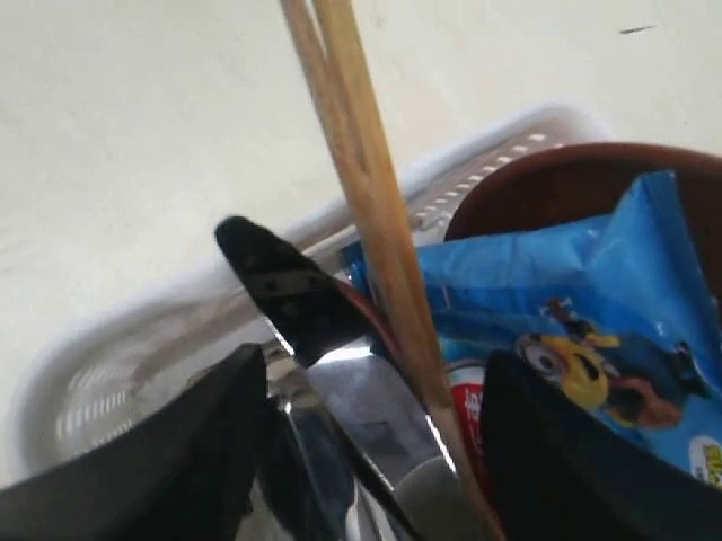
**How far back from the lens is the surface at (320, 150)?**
20.3 cm.

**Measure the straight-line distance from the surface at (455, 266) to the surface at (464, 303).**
1.0 cm.

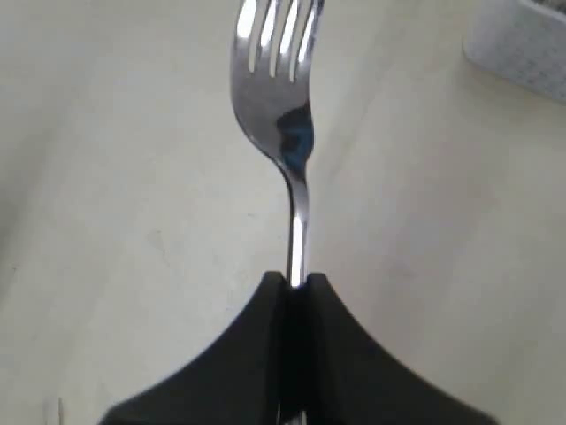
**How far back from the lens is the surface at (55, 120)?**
28.9 cm.

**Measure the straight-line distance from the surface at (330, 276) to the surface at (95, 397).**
16.5 cm.

